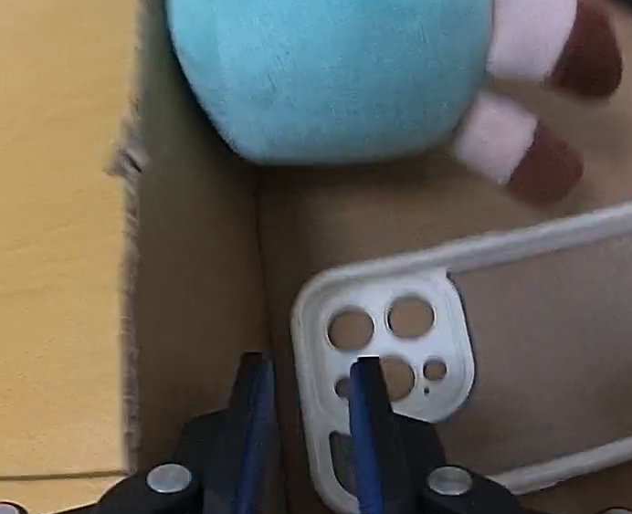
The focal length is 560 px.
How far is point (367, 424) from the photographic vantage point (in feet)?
0.32

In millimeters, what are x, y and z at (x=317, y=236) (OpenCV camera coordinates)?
(0, -7, 187)

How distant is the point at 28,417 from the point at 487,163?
18.8 cm

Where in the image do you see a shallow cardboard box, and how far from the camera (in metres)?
(197, 276), 0.134 metres

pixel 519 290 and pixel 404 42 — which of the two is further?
pixel 519 290

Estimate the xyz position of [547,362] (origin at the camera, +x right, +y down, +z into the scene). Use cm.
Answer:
(6.9, 3.2, 15.7)

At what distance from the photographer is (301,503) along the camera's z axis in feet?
0.52

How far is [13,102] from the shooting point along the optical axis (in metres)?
0.26

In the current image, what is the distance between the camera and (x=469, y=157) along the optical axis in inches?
5.93

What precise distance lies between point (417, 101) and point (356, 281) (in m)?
0.06

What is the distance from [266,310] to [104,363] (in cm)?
6.7

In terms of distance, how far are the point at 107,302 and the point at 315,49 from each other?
132 millimetres

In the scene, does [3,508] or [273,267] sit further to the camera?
[273,267]

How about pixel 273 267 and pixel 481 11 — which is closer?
pixel 481 11

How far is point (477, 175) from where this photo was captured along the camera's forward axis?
18.3 cm

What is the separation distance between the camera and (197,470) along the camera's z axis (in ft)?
0.28

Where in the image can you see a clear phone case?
(599, 321)

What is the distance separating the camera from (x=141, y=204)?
0.368ft

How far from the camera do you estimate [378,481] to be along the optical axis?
3.22 inches
